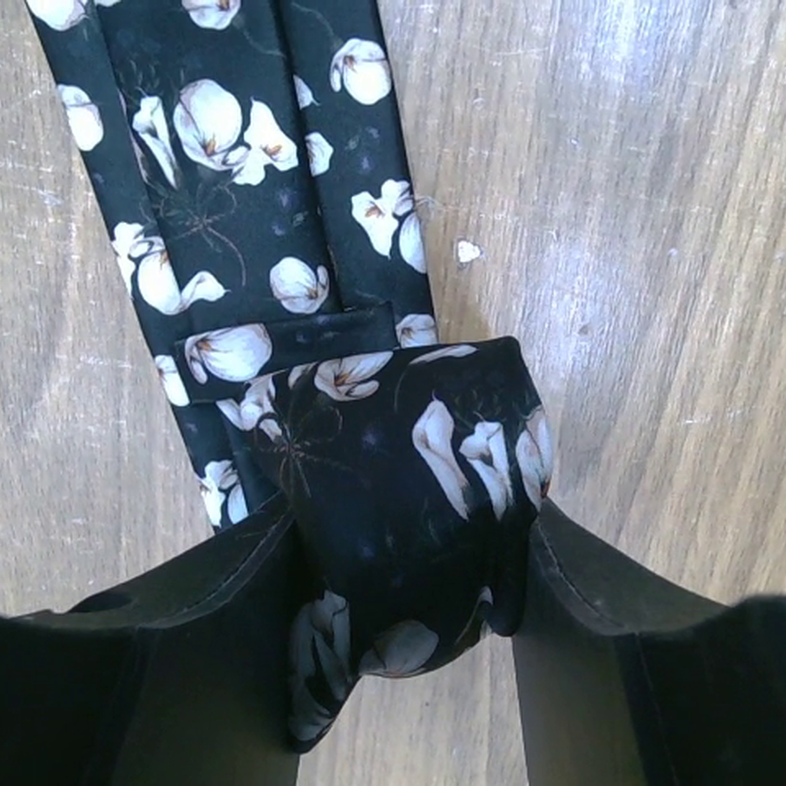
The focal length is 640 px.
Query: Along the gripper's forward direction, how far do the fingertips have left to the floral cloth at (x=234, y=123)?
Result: 4.2 centimetres
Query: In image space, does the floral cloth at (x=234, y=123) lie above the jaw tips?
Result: yes
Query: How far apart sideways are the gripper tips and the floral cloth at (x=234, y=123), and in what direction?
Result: 3.5 centimetres left
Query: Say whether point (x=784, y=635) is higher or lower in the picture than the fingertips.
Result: lower
